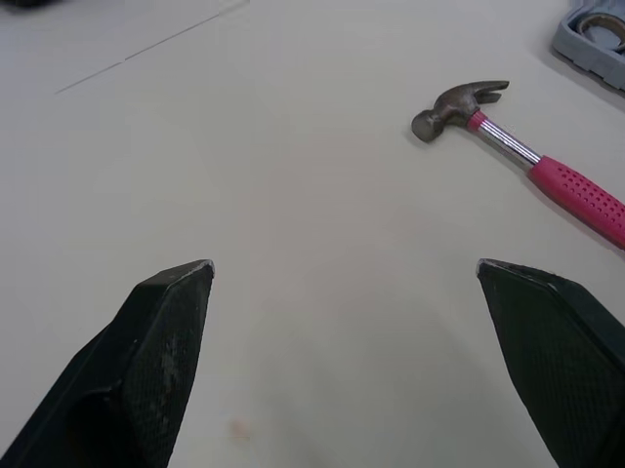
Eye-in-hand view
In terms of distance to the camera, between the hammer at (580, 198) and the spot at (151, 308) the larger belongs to the hammer at (580, 198).
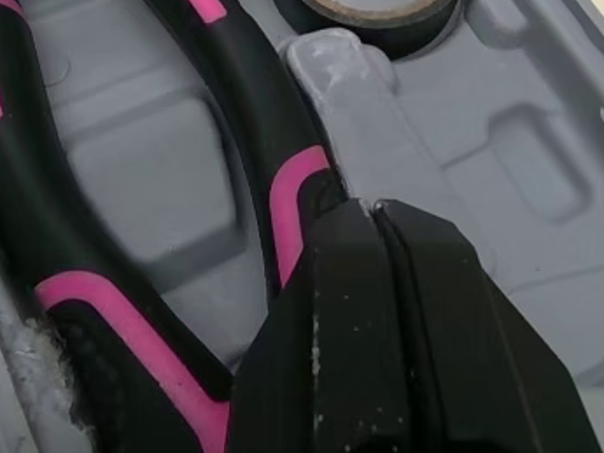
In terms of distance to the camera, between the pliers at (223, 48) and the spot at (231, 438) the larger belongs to the pliers at (223, 48).
